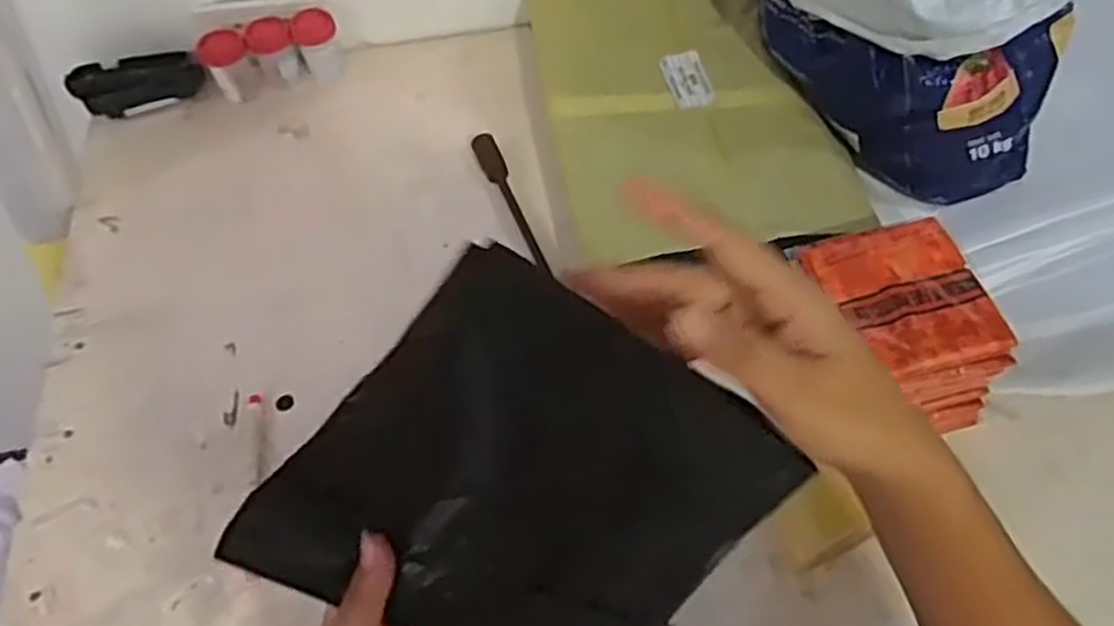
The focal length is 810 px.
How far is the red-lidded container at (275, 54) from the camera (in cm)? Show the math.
Endpoints: (266, 16), (287, 84)
True size ≈ 7.4 cm
Size in pixels = √((287 − 266)² + (84 − 16)²) = 71 px
Distance = focal length × true size / size in pixels = 810 × 7.4 / 71 = 84.4 cm
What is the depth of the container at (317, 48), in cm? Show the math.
Endpoints: (306, 7), (330, 79)
True size ≈ 8.0 cm
Size in pixels = √((330 − 306)² + (79 − 7)²) = 76 px
Distance = focal length × true size / size in pixels = 810 × 8.0 / 76 = 85.3 cm
